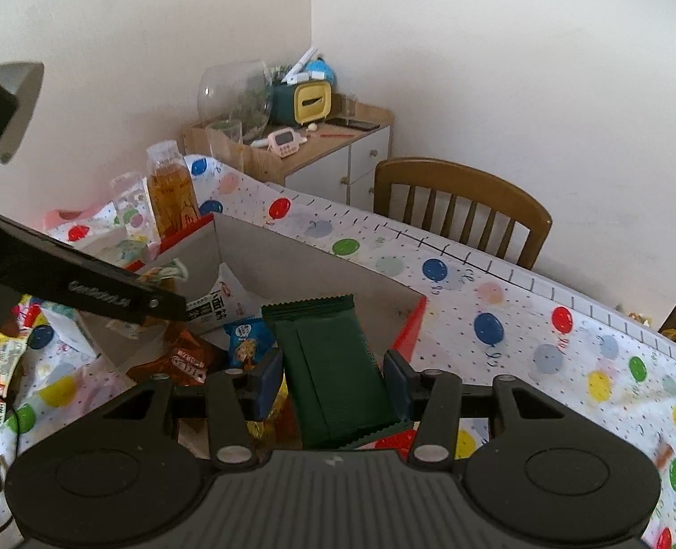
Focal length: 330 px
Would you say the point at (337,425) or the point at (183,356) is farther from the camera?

The point at (183,356).

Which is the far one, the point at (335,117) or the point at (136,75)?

The point at (335,117).

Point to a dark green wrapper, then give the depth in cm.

(331,365), 13.2 cm

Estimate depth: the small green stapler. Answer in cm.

I'd need a view that shows the small green stapler, and this one doesn't.

